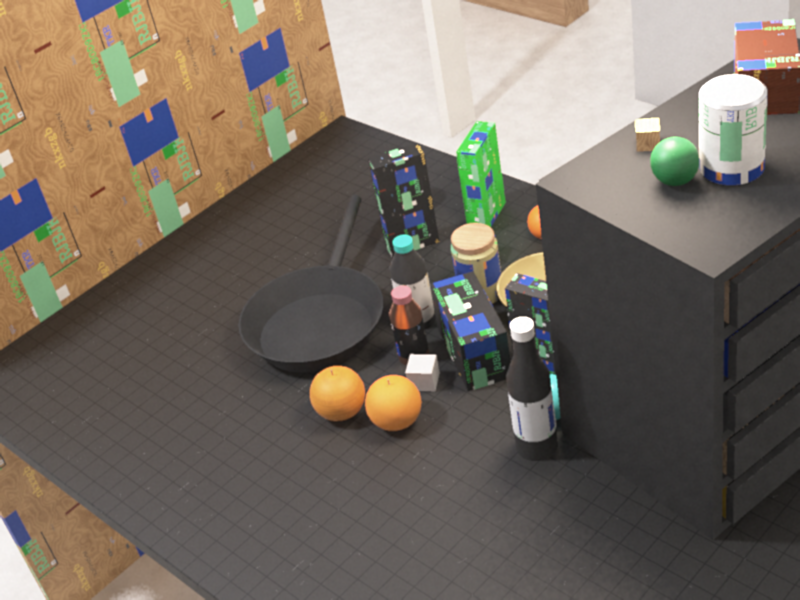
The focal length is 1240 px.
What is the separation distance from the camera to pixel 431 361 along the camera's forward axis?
74.16 inches

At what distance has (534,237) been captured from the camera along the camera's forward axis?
84.51 inches

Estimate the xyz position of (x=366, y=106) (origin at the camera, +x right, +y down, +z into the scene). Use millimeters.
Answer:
(-104, -602, 3851)

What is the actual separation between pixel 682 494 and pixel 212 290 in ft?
3.085

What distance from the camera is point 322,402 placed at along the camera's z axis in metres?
1.831

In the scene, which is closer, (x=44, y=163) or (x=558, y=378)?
(x=558, y=378)

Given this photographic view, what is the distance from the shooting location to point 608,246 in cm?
145.1

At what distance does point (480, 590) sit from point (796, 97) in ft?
2.412

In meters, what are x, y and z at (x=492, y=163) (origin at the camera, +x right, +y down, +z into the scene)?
(0.161, -0.237, 2.148)

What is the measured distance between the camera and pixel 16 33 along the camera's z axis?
6.409 feet

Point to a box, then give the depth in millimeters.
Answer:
[471, 330], 1840 millimeters

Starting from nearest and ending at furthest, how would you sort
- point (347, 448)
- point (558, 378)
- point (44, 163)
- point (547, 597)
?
point (547, 597) → point (558, 378) → point (347, 448) → point (44, 163)

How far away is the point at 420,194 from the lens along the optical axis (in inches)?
82.92

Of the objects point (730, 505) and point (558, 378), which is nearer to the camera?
point (730, 505)

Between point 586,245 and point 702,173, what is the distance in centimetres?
15.9

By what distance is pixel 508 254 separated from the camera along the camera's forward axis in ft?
6.960

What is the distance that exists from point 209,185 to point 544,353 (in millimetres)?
833

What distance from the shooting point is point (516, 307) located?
181.7 cm
